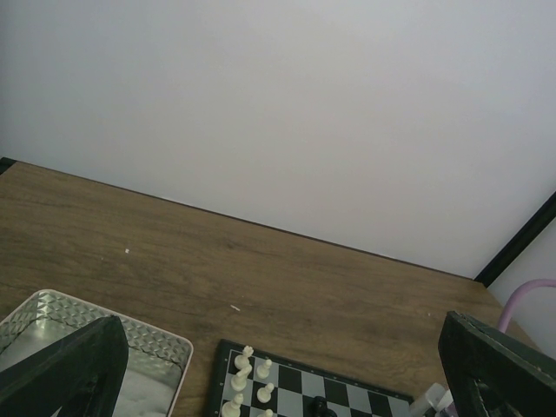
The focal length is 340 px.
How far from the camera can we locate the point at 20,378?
61 mm

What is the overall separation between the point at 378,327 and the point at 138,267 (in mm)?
410

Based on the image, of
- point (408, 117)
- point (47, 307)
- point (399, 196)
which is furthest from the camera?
point (399, 196)

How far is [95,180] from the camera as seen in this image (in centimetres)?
64.1

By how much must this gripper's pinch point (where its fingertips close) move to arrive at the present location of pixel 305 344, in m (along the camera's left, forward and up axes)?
(-0.034, 0.401, -0.159)

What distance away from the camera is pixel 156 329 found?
0.357 metres

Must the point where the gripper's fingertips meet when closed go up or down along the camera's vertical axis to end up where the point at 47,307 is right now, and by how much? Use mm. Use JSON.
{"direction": "down", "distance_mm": 65}

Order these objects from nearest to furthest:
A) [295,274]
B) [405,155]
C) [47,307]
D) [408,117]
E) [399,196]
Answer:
[47,307]
[295,274]
[408,117]
[405,155]
[399,196]

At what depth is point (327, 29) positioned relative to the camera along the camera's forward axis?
567 mm

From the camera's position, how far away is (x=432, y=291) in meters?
0.785

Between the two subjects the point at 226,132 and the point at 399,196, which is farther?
the point at 399,196

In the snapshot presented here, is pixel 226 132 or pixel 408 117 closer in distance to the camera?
pixel 226 132

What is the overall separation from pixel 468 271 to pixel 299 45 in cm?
77.5

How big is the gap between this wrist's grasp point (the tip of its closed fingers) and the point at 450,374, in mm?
46

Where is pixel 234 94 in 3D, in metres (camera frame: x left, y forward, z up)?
(0.082, 0.599, 0.207)

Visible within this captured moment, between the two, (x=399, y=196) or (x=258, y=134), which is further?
(x=399, y=196)

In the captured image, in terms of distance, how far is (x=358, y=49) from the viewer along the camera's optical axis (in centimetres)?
59.2

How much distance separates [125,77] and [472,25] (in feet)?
1.996

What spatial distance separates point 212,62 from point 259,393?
497mm

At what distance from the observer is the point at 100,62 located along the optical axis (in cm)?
54.0

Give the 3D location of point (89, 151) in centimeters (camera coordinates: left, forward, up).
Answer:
(34.8, 61.1, 10.9)

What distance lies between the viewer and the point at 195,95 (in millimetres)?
589

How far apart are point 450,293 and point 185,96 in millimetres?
731

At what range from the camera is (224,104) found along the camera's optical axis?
1.984 ft

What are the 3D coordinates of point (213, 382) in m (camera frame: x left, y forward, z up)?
(0.076, 0.377, -0.191)

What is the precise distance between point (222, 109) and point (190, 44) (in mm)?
114

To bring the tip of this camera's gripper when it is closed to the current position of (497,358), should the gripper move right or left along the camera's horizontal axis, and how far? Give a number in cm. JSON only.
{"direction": "right", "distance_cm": 4.5}
